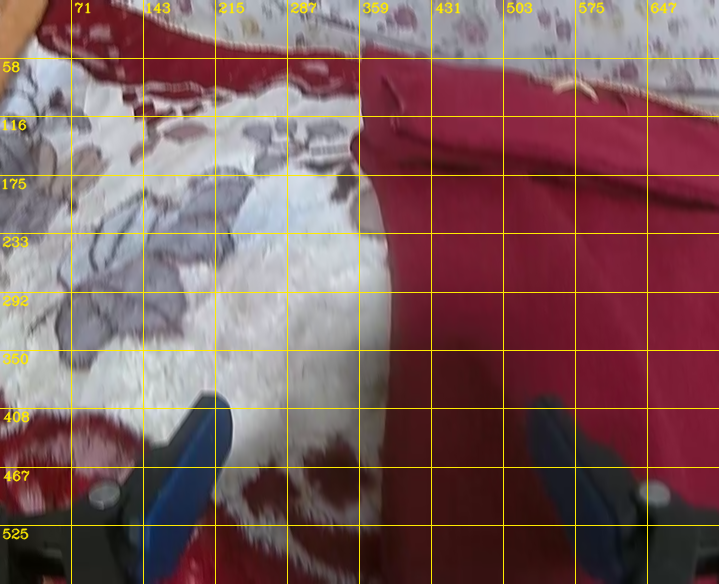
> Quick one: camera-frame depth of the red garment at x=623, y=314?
Approximately 17.6 cm
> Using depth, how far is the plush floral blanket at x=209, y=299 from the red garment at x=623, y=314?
Approximately 19.1 cm
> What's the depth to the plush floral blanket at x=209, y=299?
Approximately 21.0 cm
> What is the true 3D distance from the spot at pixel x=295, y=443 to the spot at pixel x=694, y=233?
Approximately 24.7 cm
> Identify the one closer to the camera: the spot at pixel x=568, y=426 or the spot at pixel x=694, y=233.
The spot at pixel x=568, y=426
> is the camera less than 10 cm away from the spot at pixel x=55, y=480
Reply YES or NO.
NO
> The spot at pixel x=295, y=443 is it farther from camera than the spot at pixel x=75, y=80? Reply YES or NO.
NO
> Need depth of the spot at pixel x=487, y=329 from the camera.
Approximately 18.7 cm
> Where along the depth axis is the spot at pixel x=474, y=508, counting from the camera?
Approximately 14.4 cm
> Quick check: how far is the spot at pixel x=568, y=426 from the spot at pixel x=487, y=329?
Approximately 9.6 cm
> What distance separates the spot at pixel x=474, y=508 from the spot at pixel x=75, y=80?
Approximately 45.1 cm
